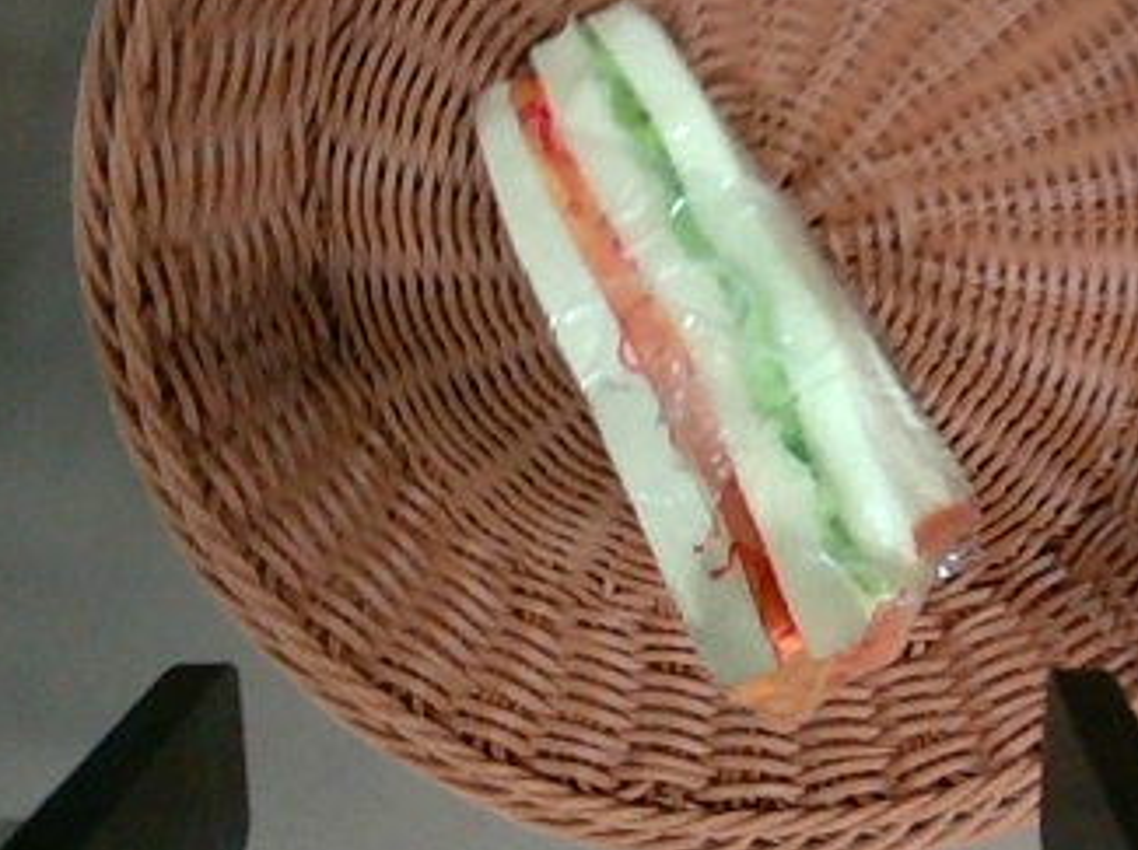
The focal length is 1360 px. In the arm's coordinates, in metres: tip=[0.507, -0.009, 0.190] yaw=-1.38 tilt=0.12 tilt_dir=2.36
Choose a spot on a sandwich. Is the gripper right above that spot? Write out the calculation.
Sandwich: pixel (796, 494)
Going straight down, the gripper lands at: (731, 432)
Gap right in the picture ~ 0.013 m
Gap up in the picture ~ -0.009 m
Picture right, in the arm's axes = (cos(yaw), sin(yaw)) = (cos(-1.38), sin(-1.38)) = (0.190, -0.982)
Picture up, in the arm's axes = (-sin(yaw), cos(yaw)) = (0.982, 0.190)
Move = gap right * picture right + gap up * picture up = 0.013 * (0.190, -0.982) + (-0.009) * (0.982, 0.190) = (-0.006, -0.014) m
Target = tip + move = (0.507, -0.009) + (-0.006, -0.014) = (0.501, -0.023) m
Length of the move = sqrt((-0.006)**2 + (-0.014)**2) = 0.015 m
Lined up (within 0.02 m)? 0.015 < 0.02, so yes
